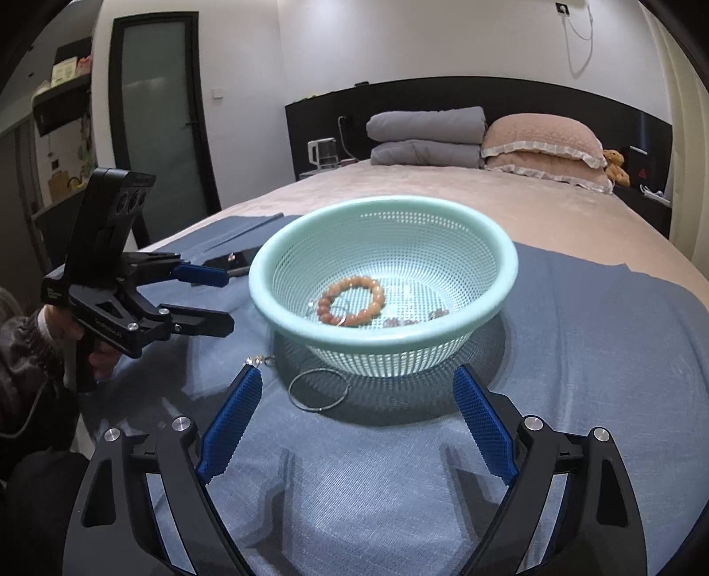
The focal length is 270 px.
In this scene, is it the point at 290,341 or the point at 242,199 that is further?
the point at 242,199

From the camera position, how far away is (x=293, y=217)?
0.55 metres

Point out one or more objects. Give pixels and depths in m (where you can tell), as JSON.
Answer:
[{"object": "thin wire ring", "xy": [318, 392]}, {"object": "mint basket", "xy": [501, 270], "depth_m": 0.155}, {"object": "orange bead bracelet", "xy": [352, 301]}]

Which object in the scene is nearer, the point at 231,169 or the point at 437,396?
the point at 437,396

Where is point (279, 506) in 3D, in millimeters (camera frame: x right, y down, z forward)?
(-40, 115, 110)

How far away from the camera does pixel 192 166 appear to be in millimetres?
1430

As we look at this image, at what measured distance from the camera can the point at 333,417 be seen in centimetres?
16.0

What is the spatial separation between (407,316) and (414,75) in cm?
178.4

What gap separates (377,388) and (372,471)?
0.200 ft

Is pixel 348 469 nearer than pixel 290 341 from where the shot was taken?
Yes

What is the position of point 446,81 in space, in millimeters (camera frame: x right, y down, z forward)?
(546, -1257, 1171)

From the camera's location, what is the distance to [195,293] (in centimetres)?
32.1

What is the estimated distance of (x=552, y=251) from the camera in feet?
1.02

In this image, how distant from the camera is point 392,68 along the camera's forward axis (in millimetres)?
1318

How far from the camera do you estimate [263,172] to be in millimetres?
1938

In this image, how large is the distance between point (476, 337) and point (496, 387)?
5.1cm

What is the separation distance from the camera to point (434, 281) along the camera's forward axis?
0.854ft

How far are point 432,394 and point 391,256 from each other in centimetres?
16.7
